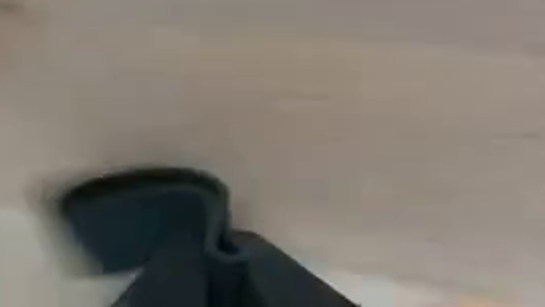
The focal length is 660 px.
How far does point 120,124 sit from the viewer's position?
5.08 inches

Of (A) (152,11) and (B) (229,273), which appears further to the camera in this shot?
(A) (152,11)

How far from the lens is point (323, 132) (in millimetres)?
120

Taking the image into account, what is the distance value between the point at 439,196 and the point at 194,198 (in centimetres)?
4.4

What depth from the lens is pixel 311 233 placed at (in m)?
0.128

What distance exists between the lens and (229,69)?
0.393 ft

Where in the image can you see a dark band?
(138, 217)

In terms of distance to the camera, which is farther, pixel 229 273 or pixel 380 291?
pixel 380 291

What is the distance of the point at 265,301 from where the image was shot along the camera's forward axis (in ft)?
0.263

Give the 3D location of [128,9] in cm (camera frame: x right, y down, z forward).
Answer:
(-2.7, -2.7, 12.0)

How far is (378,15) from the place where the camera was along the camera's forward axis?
11.1 cm

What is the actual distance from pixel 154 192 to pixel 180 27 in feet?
0.108

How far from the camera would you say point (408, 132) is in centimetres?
11.7

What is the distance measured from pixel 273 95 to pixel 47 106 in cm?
4.8

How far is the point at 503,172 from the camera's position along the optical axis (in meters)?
0.116

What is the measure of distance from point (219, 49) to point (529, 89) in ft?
0.167

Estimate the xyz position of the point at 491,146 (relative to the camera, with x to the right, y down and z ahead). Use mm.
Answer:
(35, -1, 115)
